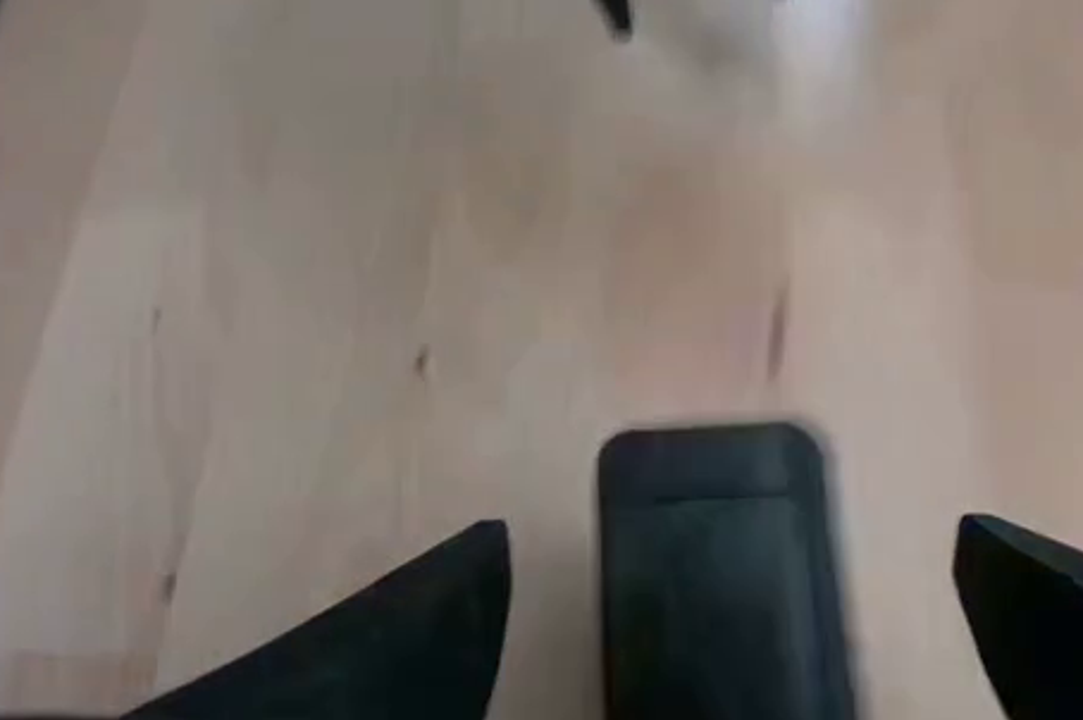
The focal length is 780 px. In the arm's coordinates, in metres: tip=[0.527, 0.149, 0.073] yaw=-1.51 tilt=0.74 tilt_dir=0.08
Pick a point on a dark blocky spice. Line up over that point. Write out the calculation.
Dark blocky spice: pixel (721, 606)
Where the gripper would land: (727, 562)
Offset right in the image: about -0.003 m
Offset up in the image: about -0.010 m
Image right, in the arm's axes = (cos(yaw), sin(yaw)) = (cos(-1.51), sin(-1.51)) = (0.061, -0.998)
Image up, in the arm's axes = (-sin(yaw), cos(yaw)) = (0.998, 0.061)
Move = offset right * image right + offset up * image up = -0.003 * (0.061, -0.998) + (-0.010) * (0.998, 0.061) = (-0.010, 0.002) m
New position = tip + move = (0.527, 0.149) + (-0.010, 0.002) = (0.517, 0.151) m
Length of the move = sqrt((-0.010)^2 + 0.002^2) = 0.010 m
Lined up already (within 0.02 m)? 0.010 < 0.02, so yes
